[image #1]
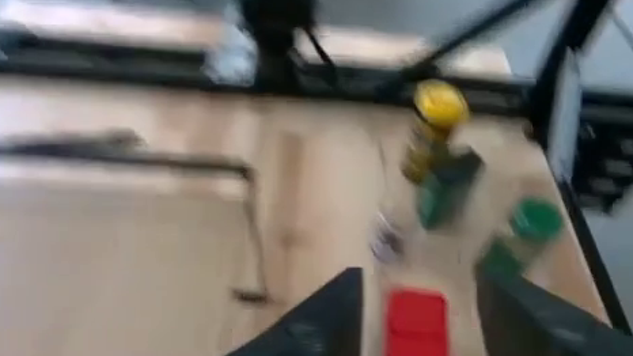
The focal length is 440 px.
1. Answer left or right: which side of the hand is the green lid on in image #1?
right
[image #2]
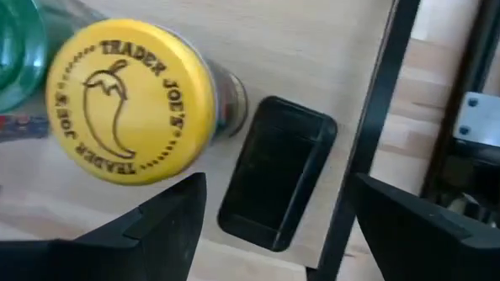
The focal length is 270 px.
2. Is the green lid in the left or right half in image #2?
left
